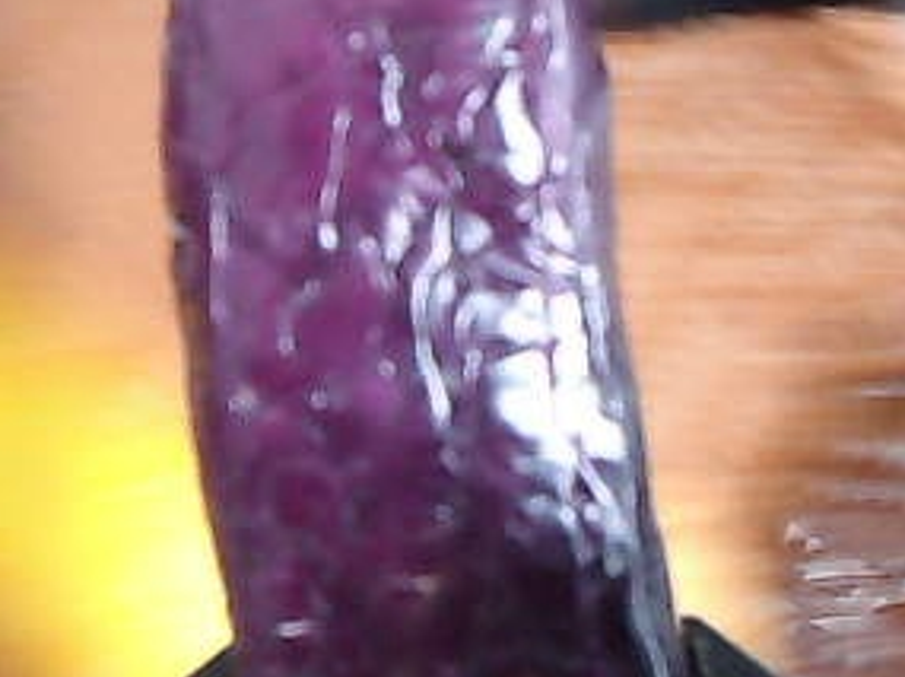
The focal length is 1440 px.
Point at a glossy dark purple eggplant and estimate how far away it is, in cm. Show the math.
Location: (408, 344)
Edge pixels: (195, 411), (627, 352)
Apparent size = √((627 − 195)² + (411 − 352)²) = 436 px
Actual size ≈ 3.1 cm
Distance from the camera = focal length × actual size / apparent size = 1440 × 3.1 / 436 = 10.2 cm
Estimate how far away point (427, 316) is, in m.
0.100
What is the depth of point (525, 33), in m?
0.102
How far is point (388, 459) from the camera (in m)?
0.101
